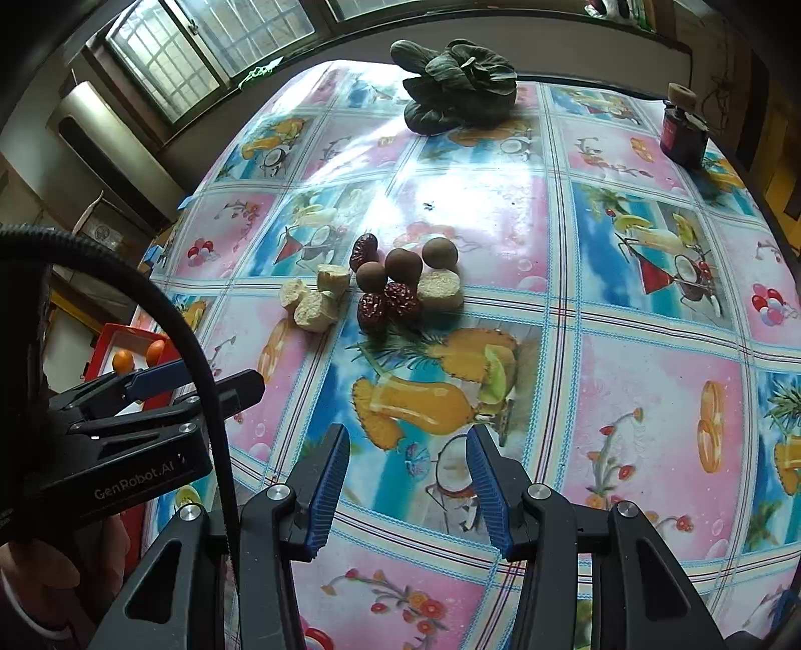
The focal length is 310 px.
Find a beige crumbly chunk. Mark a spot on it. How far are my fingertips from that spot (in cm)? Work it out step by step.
Where the fingertips would meet: at (405, 440), depth ≈ 12.9 cm
Beige crumbly chunk: at (438, 290), depth ≈ 17.9 cm
Ahead = object depth - fingertip depth = 17.9 - 12.9 = 5.0 cm
Right of the fingertips ≈ 2.0 cm
Down from the fingertips ≈ -7.5 cm
Total distance = sqrt(ahead^2 + right^2 + down^2) = sqrt(5.0^2 + 2.0^2 + (-7.5)^2) = 9.2 cm
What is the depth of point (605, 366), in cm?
14.5
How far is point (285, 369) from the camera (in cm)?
20.8
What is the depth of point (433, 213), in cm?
22.6
